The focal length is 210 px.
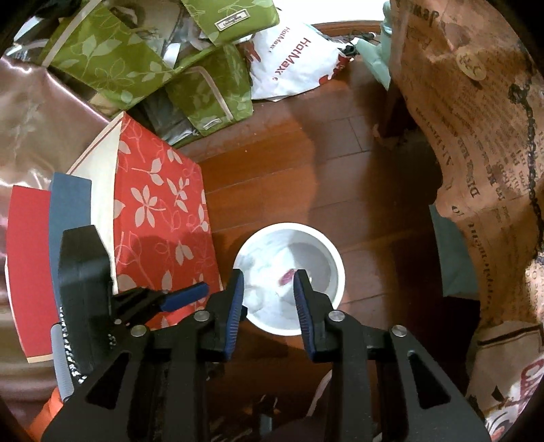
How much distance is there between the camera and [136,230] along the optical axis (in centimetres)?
30.6

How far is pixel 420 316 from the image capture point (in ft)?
1.25

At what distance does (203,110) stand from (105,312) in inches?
23.62

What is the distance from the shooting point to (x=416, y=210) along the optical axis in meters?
0.43

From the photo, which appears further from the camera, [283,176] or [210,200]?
[210,200]

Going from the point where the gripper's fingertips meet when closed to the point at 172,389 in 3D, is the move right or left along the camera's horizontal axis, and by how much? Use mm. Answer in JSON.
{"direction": "left", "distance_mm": 27}

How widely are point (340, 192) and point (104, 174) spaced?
523mm

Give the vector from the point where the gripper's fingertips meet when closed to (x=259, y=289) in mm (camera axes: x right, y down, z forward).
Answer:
(-14, 101, 303)

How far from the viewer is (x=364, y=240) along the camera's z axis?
460mm

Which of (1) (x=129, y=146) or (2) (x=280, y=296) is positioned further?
(2) (x=280, y=296)

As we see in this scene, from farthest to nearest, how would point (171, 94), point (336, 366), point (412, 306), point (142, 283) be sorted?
point (171, 94) > point (412, 306) > point (142, 283) > point (336, 366)

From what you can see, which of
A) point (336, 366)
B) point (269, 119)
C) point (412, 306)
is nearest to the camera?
point (336, 366)

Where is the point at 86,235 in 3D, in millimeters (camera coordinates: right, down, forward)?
(-92, 5, 79)

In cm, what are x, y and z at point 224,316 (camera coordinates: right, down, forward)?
(-1.7, 3.7, 7.9)

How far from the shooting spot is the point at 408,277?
410mm

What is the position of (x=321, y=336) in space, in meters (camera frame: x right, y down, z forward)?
(0.021, 0.042, 0.069)

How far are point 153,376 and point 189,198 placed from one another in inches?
19.39

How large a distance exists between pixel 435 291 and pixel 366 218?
273 millimetres

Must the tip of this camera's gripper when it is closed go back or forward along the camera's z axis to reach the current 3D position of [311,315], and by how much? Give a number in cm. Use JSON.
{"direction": "back", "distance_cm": 5.0}

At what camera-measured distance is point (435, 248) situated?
0.40 meters

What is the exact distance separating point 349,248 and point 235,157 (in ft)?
1.33

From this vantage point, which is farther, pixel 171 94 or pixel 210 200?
pixel 210 200

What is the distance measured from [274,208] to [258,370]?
44.7 cm

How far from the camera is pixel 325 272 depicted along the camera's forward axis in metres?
0.43

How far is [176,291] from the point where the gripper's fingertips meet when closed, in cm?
10.4

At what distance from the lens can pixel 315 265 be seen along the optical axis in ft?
1.51

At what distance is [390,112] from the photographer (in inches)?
14.03
